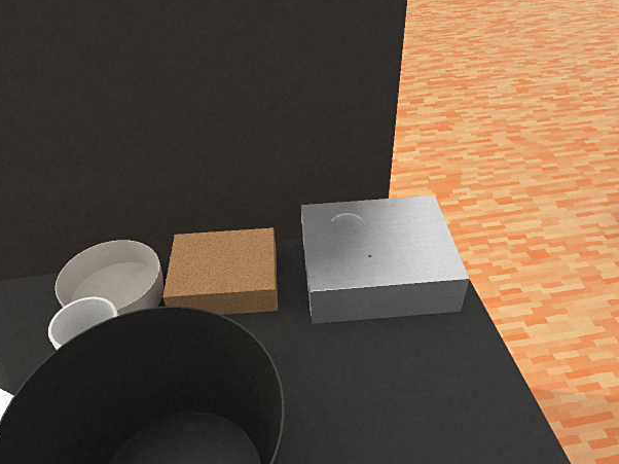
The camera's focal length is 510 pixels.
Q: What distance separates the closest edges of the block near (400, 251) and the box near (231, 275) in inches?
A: 1.6
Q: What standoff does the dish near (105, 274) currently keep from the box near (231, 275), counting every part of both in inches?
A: 0.4
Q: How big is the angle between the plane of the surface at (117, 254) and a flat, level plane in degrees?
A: 83
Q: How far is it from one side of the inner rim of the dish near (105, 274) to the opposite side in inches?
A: 4.9
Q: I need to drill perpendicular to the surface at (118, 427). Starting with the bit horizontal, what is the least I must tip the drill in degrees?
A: 14
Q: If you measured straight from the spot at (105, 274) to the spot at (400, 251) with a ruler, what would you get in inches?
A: 15.8
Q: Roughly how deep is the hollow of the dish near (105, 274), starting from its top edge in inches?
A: 1.5
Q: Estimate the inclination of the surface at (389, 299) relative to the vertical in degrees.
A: 0
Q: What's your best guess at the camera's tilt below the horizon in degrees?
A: 42
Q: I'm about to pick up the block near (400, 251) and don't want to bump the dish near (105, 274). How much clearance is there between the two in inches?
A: 7.4
